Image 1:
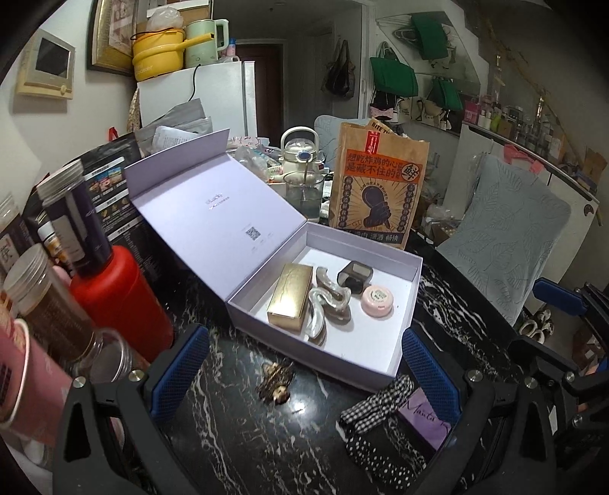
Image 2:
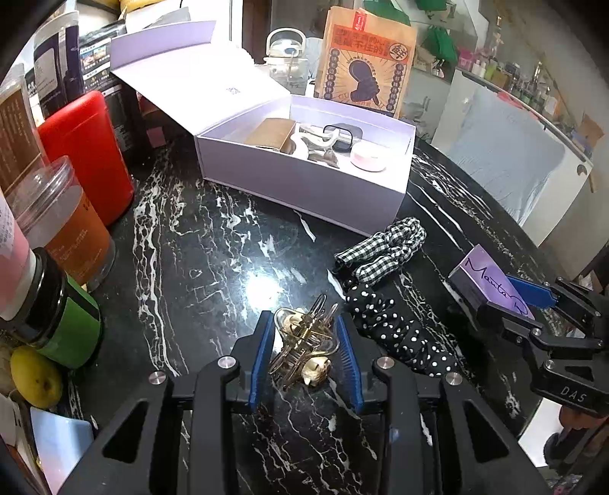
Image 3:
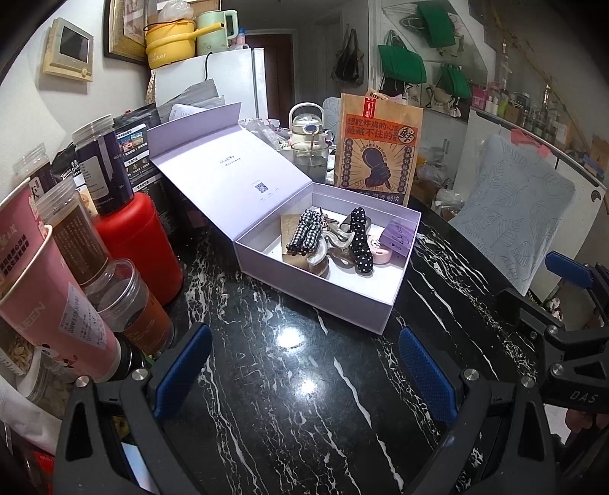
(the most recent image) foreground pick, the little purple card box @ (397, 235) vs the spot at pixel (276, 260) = the spot at pixel (276, 260)
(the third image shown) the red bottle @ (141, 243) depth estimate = 233 mm
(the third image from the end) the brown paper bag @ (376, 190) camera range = 374 mm
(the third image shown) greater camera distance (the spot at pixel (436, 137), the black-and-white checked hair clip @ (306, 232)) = the spot at pixel (436, 137)
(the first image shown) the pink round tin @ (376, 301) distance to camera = 325 mm
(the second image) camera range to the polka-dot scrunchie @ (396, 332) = 136 mm
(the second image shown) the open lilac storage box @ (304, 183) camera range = 200 mm
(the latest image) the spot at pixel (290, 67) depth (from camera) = 2833 mm
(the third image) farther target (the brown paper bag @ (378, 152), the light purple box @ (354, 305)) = the brown paper bag
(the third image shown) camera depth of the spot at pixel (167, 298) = 294 mm
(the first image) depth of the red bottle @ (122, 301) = 190 mm
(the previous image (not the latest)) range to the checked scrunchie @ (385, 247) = 178 mm
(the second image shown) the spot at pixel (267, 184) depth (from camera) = 221 mm
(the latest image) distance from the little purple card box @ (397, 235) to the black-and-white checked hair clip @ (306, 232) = 142 mm
